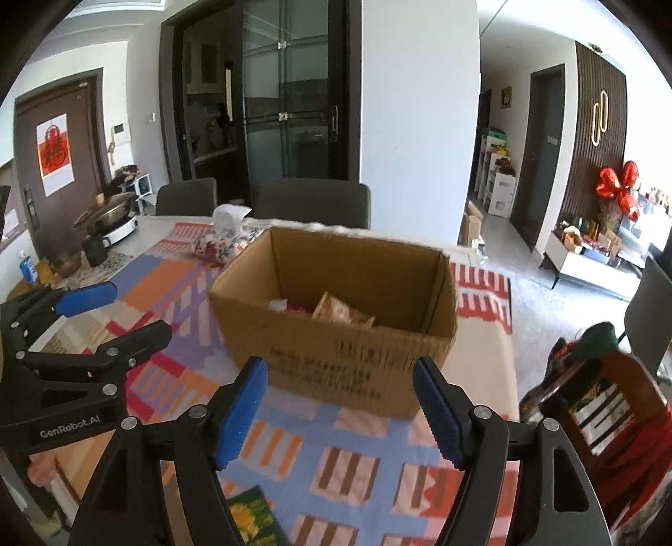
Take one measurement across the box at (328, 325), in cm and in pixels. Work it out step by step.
Actual span ≈ 19.5 cm
Edges: (311, 396), (351, 237)
Span in pixels = √((351 − 311)² + (396 − 237)²) = 164 px
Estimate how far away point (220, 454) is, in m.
0.059
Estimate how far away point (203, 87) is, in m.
1.764
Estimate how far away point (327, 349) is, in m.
0.217
